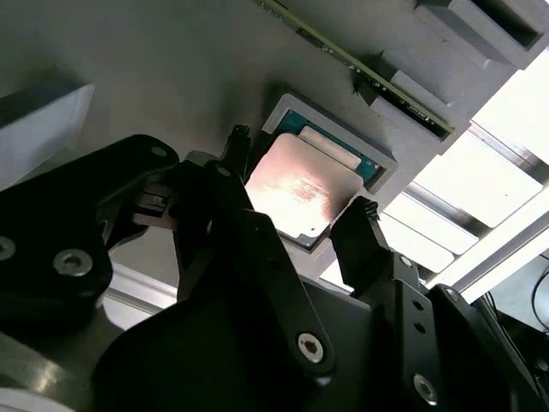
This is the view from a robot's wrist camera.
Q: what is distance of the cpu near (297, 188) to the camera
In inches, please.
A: The camera is 5.8 inches from the cpu near (297, 188).
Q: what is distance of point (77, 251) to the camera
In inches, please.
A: The camera is 2.5 inches from point (77, 251).
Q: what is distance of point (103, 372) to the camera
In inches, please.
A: The camera is 2.1 inches from point (103, 372).
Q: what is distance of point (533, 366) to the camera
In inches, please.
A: The camera is 62.2 inches from point (533, 366).
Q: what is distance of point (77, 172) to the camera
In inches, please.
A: The camera is 3.2 inches from point (77, 172).
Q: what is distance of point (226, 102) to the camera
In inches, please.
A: The camera is 5.6 inches from point (226, 102).
